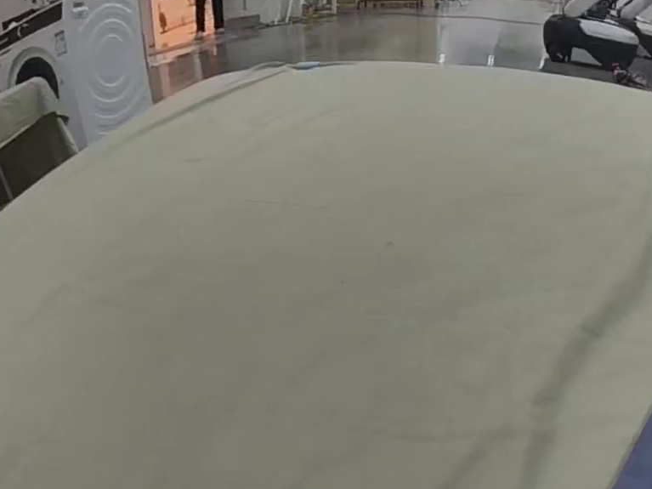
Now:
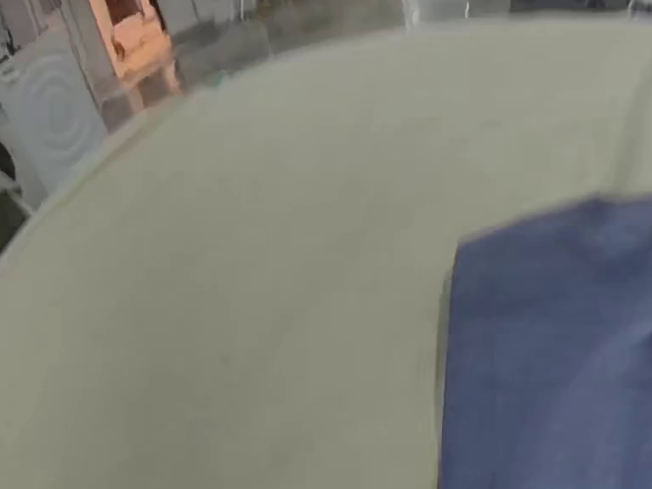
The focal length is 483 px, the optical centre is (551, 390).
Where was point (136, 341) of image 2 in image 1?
[275, 231]
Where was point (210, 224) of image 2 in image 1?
[338, 168]
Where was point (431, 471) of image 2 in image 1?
[565, 340]
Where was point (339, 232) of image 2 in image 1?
[467, 196]
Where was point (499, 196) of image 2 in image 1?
[590, 200]
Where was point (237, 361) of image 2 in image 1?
[392, 257]
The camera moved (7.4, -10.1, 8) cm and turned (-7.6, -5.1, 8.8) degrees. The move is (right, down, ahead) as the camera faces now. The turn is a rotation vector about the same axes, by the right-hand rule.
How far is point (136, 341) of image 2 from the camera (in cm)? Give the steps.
Match in image 1: (275, 231)
Lens distortion: too large to triangulate
Depth ≈ 24.5 cm
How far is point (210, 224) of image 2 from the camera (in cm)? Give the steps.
Match in image 1: (338, 168)
Lens distortion: too large to triangulate
Depth ≈ 31.8 cm
